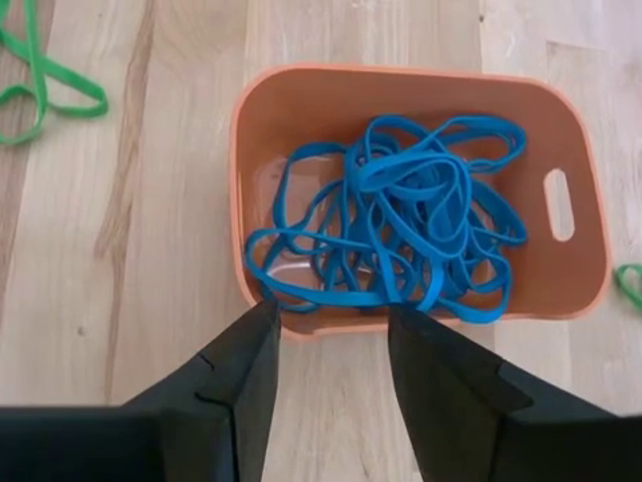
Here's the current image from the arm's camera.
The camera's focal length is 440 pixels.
From the fingertips, the distance to the orange basket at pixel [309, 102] comes to 0.108 metres.
